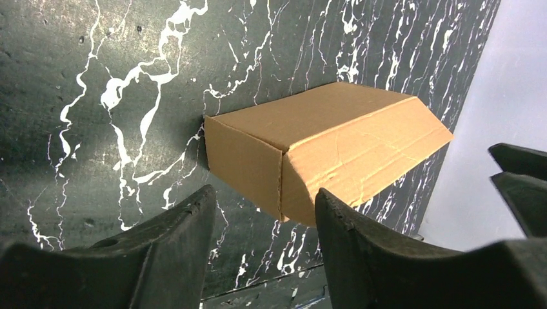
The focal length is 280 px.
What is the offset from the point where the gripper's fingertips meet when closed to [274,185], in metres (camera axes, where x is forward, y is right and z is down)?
(0.030, 0.006, 0.001)

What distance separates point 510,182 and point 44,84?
32.1cm

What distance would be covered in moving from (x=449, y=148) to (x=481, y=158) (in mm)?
71

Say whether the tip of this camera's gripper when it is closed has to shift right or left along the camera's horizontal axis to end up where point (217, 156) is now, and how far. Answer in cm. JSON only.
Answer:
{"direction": "left", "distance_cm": 3.8}

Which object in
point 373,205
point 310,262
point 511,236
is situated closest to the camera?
point 310,262

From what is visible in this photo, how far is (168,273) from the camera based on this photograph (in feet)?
0.263

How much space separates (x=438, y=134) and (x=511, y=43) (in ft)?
2.068

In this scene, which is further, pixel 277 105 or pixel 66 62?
pixel 277 105

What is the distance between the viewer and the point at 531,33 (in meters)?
0.628

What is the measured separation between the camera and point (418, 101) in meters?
0.260

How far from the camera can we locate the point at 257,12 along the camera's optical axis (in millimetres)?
230

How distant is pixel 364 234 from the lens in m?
0.082

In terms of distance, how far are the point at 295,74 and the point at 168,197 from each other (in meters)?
0.166

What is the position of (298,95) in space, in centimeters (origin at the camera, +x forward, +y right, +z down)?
(27.7, 3.0, -6.1)

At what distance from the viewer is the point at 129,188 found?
0.664ft

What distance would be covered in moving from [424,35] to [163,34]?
41.8cm

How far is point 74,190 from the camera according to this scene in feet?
0.588

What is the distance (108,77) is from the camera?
17.4 centimetres

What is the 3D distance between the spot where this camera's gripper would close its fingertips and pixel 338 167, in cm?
5.4

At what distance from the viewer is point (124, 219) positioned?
0.677 ft

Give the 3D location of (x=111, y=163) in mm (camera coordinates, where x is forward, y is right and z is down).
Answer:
(190, -107, 5)

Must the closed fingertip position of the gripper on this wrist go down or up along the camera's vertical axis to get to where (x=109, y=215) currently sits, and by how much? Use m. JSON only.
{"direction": "down", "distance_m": 0.025}

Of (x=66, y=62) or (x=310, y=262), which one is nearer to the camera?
(x=66, y=62)

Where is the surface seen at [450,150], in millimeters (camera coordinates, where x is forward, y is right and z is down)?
(716, 472, -18)

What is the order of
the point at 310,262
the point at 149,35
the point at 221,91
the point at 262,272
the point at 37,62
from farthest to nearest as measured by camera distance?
the point at 310,262 → the point at 262,272 → the point at 221,91 → the point at 149,35 → the point at 37,62

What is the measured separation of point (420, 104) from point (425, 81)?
27.8 centimetres

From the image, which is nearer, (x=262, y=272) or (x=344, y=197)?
(x=344, y=197)
